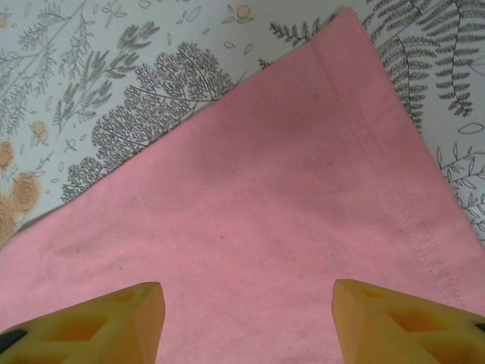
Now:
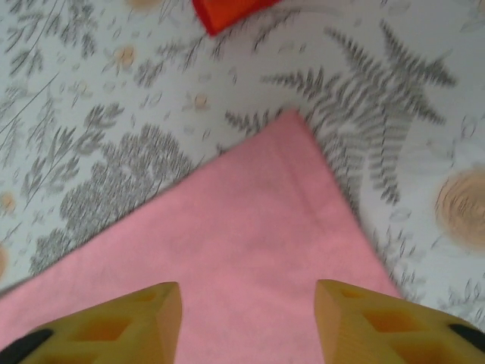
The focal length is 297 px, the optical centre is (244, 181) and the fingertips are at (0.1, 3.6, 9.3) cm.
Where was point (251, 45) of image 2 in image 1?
out of view
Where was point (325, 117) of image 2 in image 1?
[386, 20]
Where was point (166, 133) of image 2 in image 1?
[204, 50]
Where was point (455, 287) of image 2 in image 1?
out of view
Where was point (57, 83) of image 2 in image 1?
[91, 5]
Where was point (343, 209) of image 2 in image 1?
[404, 121]
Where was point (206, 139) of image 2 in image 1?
[248, 53]
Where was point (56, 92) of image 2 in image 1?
[89, 15]
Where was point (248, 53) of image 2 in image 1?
out of view
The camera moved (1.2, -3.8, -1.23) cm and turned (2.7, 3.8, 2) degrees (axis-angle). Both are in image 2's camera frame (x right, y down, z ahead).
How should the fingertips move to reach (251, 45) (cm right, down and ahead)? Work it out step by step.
In image 1: out of view, so can't triangulate
Estimated depth ≈ 17.4 cm
Right of the camera = (x - centre x) × depth / focal length = (251 - 244) × 17.4 / 297 = 0.4 cm
Down from the camera = (y - centre y) × depth / focal length = (45 - 181) × 17.4 / 297 = -8.0 cm
From the fingertips = (right, down, depth) - fingertips = (0.4, -8.0, 17.4) - (0.1, 3.6, 9.3) = (0.3, -11.6, 8.1) cm
Would the fingertips close on that exact spot? no
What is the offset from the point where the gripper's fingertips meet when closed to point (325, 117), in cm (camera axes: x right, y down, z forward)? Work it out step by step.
In image 1: (386, 20)
Lens distortion: small
With the camera's turn undone = (386, 20) rotated by (-2.7, -3.8, -2) degrees = (354, 38)
Disparity in y = 38 - 117 = -79 px
Pixels from centre = 38 - 181 = -143 px
Depth = (focal length × move down - pixels from centre × move ahead) / disparity = (297 × (-3.8) - (-143) × (-1.23)) / (-79) = (-1128.6 - 175.89) / (-79) = -1304.49 / (-79) = 16.5 cm
Right of the camera = (x - centre x) × depth / focal length = (325 - 244) × 16.5 / 297 = 4.5 cm
Down from the camera = (y - centre y) × depth / focal length = (117 - 181) × 16.5 / 297 = -3.6 cm
From the fingertips = (right, down, depth) - fingertips = (4.5, -3.6, 16.5) - (0.1, 3.6, 9.3) = (4.4, -7.2, 7.2) cm
Would the fingertips close on that exact spot? no
